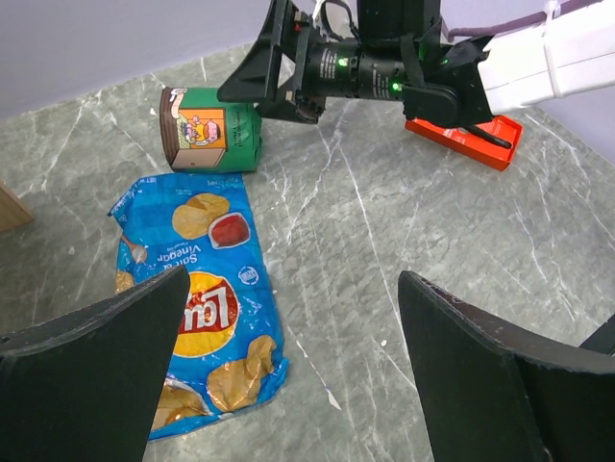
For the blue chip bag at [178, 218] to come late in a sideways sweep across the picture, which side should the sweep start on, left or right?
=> right
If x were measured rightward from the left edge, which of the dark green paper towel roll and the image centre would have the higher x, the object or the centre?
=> the centre
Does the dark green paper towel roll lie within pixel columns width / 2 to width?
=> no
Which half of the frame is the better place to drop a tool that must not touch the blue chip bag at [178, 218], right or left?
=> right
